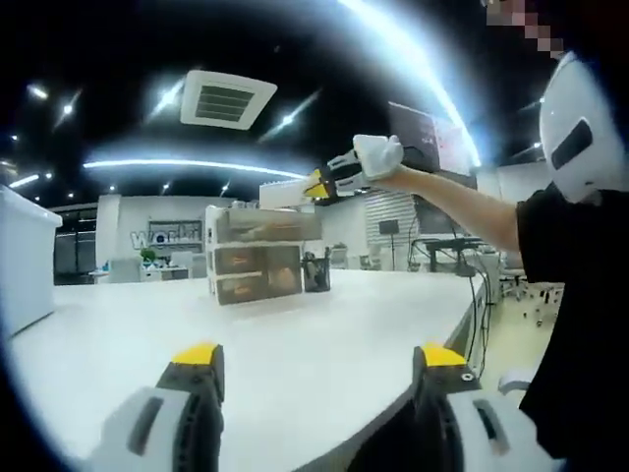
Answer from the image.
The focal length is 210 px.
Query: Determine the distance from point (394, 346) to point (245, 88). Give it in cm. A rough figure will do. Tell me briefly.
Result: approx 225 cm
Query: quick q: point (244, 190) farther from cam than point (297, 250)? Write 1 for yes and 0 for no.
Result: 1
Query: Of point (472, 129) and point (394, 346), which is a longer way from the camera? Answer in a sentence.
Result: That's point (472, 129).
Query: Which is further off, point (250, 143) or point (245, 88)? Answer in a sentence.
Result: Point (250, 143) is further.
